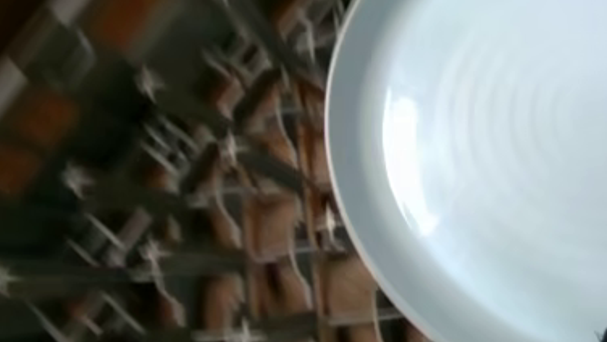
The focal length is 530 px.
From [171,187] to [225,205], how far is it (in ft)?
0.113

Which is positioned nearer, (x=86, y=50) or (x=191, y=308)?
(x=86, y=50)

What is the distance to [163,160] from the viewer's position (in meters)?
0.322

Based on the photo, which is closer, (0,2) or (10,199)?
(10,199)

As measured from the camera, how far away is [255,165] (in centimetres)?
30.3

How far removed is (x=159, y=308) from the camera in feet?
1.019

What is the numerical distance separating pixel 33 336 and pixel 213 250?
113mm

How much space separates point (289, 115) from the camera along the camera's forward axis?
0.986 feet

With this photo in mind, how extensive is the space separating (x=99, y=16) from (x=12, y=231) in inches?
4.97

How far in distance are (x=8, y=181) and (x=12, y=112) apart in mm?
40

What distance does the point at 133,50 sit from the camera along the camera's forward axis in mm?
291

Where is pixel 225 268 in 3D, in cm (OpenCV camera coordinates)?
(-4.2, 5.4, 30.1)

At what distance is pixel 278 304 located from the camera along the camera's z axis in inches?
11.34

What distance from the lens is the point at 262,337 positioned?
0.942 feet

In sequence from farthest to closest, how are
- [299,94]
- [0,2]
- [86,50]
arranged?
[0,2], [299,94], [86,50]

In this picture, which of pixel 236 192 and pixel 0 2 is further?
pixel 0 2

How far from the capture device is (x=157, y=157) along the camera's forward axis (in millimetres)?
324

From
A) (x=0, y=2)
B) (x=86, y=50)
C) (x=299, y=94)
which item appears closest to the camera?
(x=86, y=50)

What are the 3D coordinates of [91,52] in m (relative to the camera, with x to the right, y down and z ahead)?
(-0.105, -0.059, 0.277)

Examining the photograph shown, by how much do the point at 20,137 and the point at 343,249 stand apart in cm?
17.0

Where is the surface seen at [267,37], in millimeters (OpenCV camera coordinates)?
(-19, -76, 302)

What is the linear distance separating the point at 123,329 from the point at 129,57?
0.151m

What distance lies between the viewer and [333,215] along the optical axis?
0.926 ft
